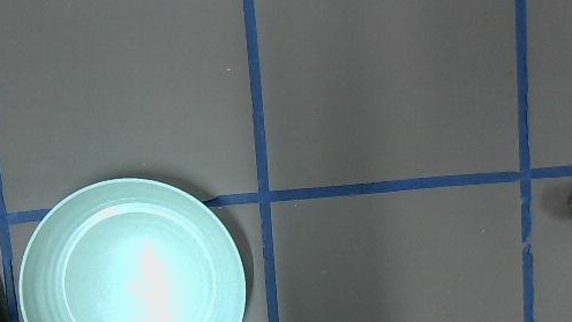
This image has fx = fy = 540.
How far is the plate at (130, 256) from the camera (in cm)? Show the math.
Physical size ≈ 19.4 cm
Edges: (21, 273), (244, 299)
Apparent size = √((244 − 21)² + (299 − 273)²) = 225 px
Distance = focal length × physical size / apparent size = 540 × 19.4 / 225 = 46.6 cm
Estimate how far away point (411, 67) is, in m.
0.479
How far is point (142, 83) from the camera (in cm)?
47.6
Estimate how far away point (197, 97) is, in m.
0.478
